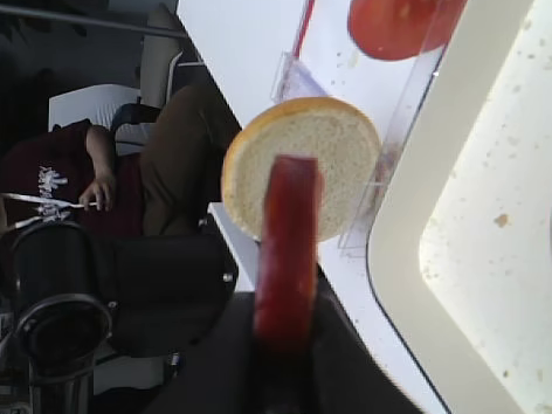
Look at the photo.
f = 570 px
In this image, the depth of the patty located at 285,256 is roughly 9.4 cm.
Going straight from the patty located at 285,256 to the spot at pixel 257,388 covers 2.5 cm.
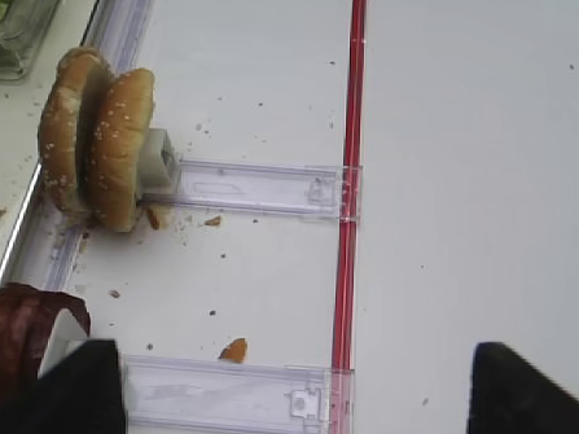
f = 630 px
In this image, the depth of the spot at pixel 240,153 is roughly 41.4 cm.
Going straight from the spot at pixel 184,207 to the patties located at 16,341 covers 13.7 cm.
